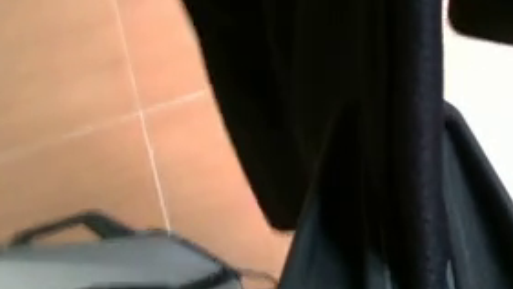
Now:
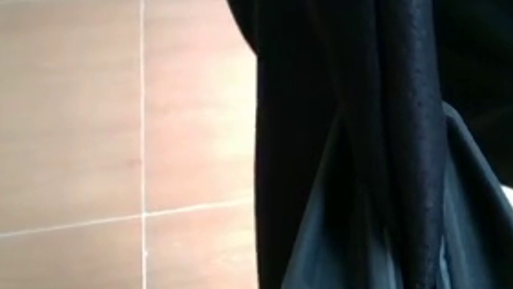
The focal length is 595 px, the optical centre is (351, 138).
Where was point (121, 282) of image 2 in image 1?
[133, 181]
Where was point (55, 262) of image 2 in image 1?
[65, 173]
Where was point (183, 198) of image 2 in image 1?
[176, 89]
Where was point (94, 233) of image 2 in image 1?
[95, 138]
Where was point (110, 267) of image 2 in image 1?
[120, 170]
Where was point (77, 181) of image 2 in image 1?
[66, 89]
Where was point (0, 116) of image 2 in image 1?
out of view
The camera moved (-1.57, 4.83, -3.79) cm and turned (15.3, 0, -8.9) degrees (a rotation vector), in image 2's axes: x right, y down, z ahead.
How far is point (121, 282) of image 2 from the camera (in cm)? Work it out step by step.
In image 1: (133, 181)
Lens distortion: small
Corrected for the turn = (133, 181) rotated by (-15.3, 0, 8.9) degrees = (105, 310)
Disparity in y = 310 − 282 = 28 px
Pixels from centre = 310 − 138 = 172 px
Depth = (focal length × move down − pixels from centre × move ahead) / disparity = (595 × 4.83 − 172 × (-3.79)) / 28 = (2873.85 − (-651.88)) / 28 = 3525.73 / 28 = 125.9 cm
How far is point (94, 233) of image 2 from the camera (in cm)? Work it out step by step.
In image 1: (95, 138)
Lens distortion: small
Corrected for the turn = (95, 138) rotated by (-15.3, 0, 8.9) degrees = (79, 258)
Disparity in y = 258 − 233 = 25 px
Pixels from centre = 258 − 138 = 120 px
Depth = (focal length × move down − pixels from centre × move ahead) / disparity = (595 × 4.83 − 120 × (-3.79)) / 25 = (2873.85 − (-454.8)) / 25 = 3328.65 / 25 = 133.1 cm
